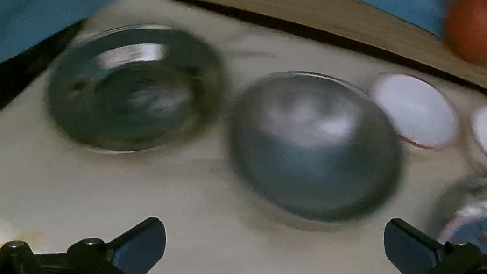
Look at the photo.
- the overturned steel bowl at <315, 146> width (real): 4.6 in
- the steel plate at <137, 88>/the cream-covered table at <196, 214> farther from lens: The steel plate
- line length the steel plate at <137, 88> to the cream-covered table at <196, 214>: 4.9 in
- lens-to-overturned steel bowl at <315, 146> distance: 9.8 in
